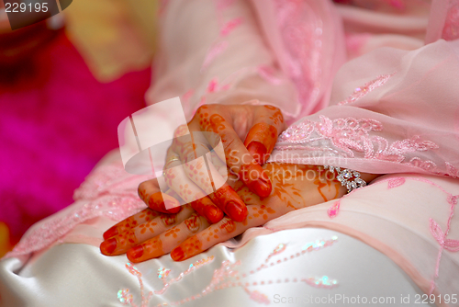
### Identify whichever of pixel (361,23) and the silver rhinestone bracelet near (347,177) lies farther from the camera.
Pixel (361,23)

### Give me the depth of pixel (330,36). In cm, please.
40.9 cm

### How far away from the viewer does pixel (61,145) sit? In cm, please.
41.2 cm

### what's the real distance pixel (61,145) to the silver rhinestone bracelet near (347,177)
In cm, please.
28.8 cm

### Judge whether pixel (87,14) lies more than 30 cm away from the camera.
Yes

